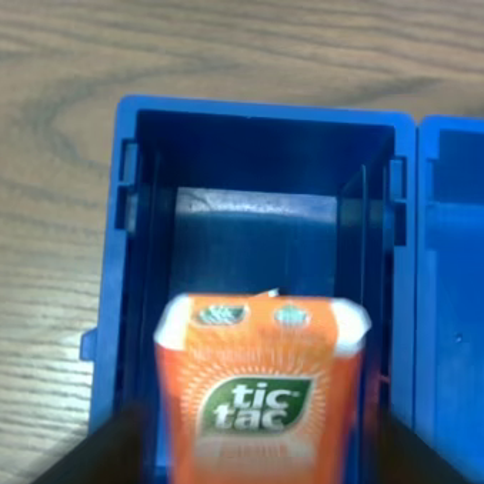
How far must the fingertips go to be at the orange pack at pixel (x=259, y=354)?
about 27mm
